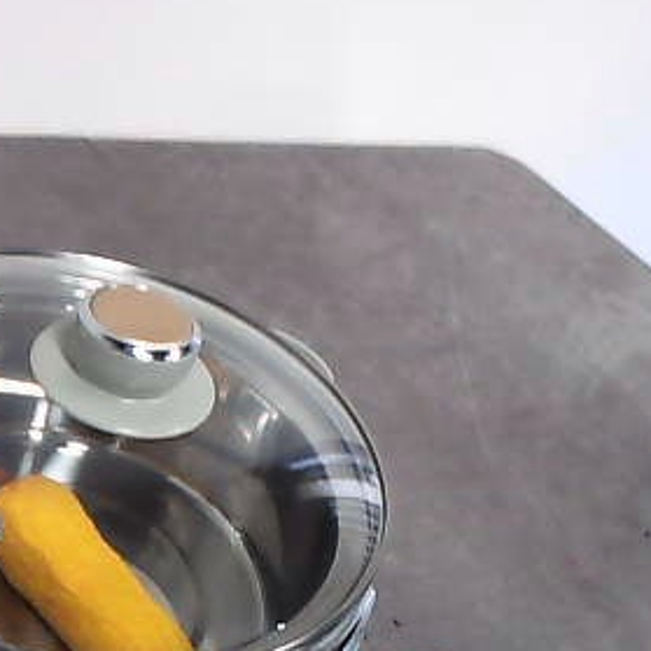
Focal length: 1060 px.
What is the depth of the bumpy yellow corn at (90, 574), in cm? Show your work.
Physical size ≈ 3.9 cm
Endpoints: (42, 614), (118, 553)
Apparent size = √((118 - 42)² + (614 - 553)²) = 97 px
Distance from the camera = focal length × physical size / apparent size = 1060 × 3.9 / 97 = 42.6 cm
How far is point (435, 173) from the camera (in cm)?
111.7
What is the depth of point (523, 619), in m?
0.631
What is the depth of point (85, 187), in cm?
83.7
